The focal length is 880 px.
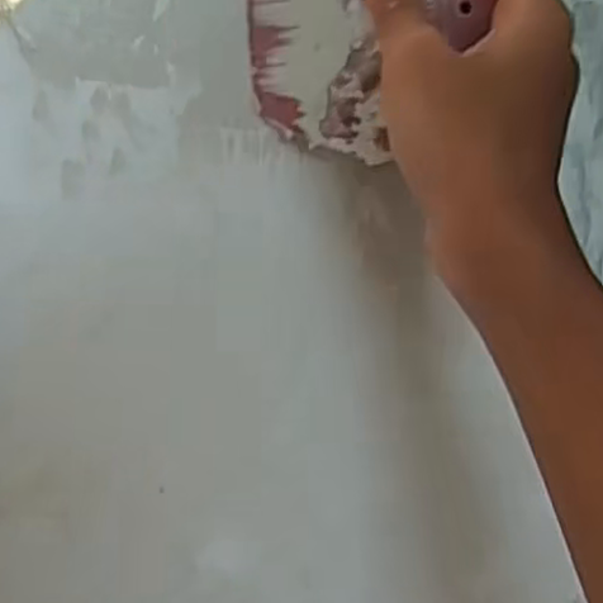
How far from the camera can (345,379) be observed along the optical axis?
380 millimetres

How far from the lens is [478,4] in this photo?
0.327m

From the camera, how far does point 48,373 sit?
1.089 ft

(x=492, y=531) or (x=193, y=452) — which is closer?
(x=193, y=452)

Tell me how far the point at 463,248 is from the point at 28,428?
0.173 meters

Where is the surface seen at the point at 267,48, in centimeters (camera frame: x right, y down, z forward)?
(-1.3, -9.8, 34.3)

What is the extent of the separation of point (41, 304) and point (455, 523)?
21.1cm

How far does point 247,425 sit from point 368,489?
0.214ft

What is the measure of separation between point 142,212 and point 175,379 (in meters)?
0.068

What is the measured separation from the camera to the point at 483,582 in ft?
1.371

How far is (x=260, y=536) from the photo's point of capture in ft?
1.220

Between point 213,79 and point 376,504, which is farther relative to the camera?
point 376,504

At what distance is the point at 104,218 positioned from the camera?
0.331m

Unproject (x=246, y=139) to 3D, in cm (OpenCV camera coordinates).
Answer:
(-2.2, -6.4, 35.0)

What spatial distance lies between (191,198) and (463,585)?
0.729 ft

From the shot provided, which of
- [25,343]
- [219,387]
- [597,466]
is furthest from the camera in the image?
[219,387]

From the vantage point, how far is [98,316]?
33.7 cm

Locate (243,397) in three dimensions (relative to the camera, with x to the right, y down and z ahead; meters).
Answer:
(-0.024, 0.039, 0.363)

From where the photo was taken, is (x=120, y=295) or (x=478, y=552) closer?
(x=120, y=295)

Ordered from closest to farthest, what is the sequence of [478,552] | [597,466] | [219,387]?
[597,466] → [219,387] → [478,552]

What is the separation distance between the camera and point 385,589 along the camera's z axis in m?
0.398

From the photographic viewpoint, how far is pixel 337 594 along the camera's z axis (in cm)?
38.8

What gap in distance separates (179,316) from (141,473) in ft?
0.210
